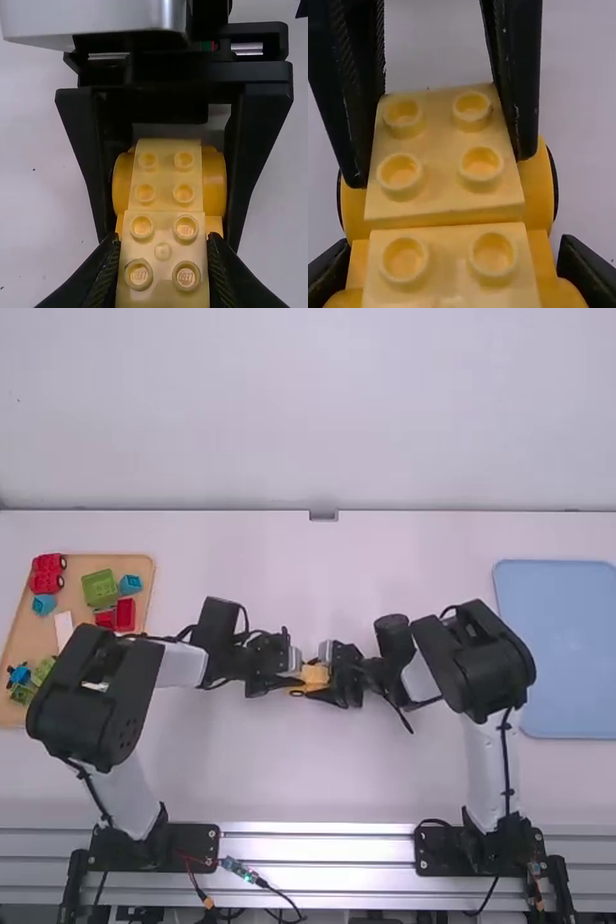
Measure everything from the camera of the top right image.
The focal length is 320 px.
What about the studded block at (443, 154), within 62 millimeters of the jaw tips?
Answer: yep
